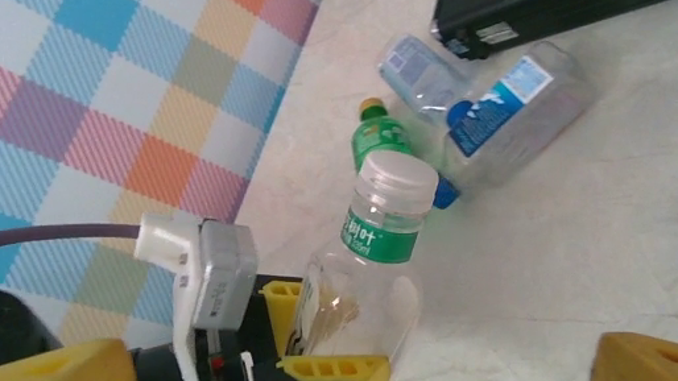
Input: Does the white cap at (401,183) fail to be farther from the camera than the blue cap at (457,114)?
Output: Yes.
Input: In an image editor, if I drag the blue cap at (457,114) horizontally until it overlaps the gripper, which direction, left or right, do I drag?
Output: Left.
